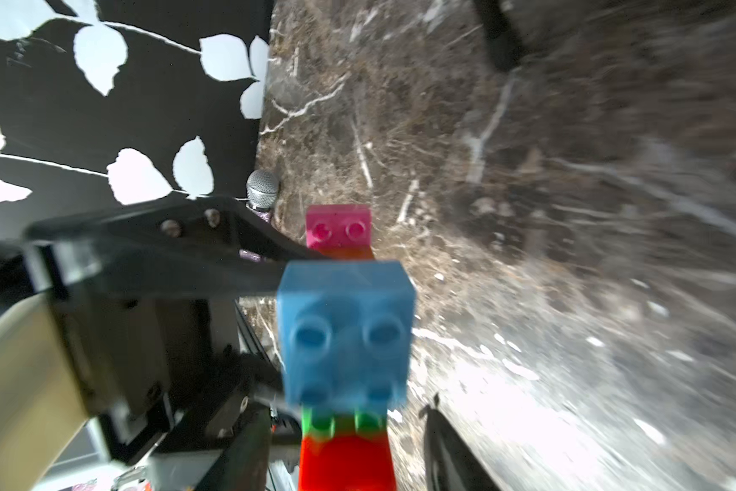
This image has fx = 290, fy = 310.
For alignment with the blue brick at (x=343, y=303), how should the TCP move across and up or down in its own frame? right 0.0 cm, up 4.9 cm
